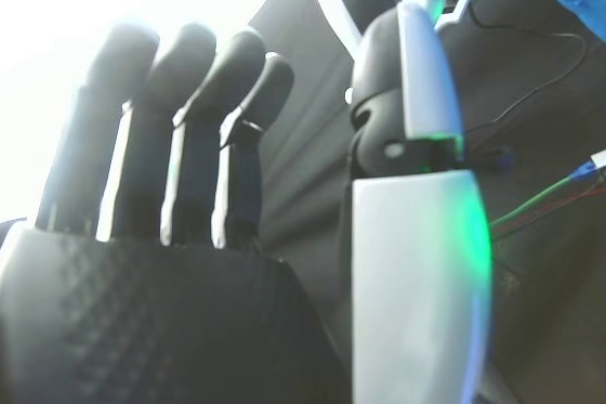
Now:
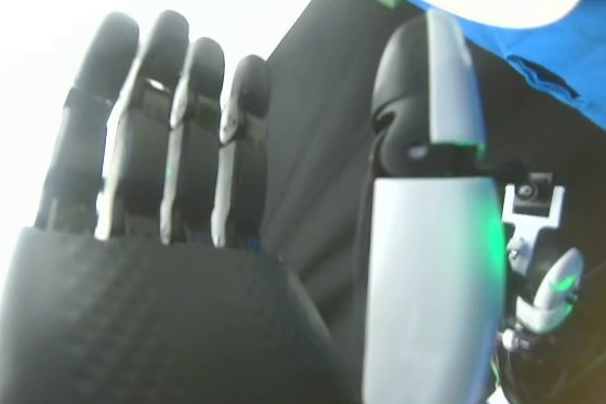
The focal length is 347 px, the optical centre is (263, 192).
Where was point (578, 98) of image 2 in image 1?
out of view
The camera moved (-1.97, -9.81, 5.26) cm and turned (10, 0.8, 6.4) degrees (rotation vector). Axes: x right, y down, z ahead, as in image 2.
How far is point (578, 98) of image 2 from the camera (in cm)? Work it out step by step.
Same point in image 1: out of view, so can't triangulate
Depth by eye ~ 39.1 cm
